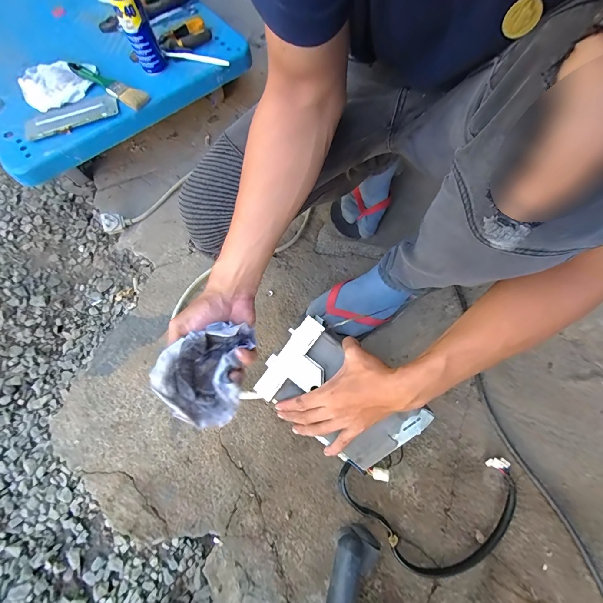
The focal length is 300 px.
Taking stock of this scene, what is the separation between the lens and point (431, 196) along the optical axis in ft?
2.619

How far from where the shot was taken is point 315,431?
17.40 inches

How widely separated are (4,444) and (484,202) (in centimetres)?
80.3

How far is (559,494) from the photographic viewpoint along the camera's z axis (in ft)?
1.712

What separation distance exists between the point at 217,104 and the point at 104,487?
0.932 m

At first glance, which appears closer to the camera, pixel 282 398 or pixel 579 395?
pixel 282 398

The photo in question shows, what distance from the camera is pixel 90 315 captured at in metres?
0.642

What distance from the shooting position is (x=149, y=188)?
0.741 metres

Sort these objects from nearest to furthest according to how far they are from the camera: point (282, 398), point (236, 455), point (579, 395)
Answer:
point (282, 398) < point (236, 455) < point (579, 395)

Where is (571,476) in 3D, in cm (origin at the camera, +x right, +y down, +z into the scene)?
(48.5, 31.4, 53.7)

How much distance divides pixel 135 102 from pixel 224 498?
76.4 centimetres

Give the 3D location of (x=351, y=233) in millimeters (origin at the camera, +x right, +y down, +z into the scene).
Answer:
(118, -161, 701)

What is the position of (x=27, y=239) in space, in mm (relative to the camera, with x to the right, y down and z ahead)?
(-652, -148, 710)

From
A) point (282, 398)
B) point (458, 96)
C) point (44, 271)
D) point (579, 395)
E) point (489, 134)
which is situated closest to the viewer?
point (489, 134)

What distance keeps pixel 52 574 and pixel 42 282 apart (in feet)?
1.796

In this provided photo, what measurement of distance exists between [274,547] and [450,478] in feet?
1.047

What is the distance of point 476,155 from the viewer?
0.218m

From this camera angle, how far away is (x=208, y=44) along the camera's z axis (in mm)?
670

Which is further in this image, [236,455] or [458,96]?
[236,455]

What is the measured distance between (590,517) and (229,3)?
65.20 inches

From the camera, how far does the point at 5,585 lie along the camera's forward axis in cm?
45.7

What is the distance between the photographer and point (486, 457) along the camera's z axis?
537 mm

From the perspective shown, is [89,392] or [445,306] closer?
[89,392]
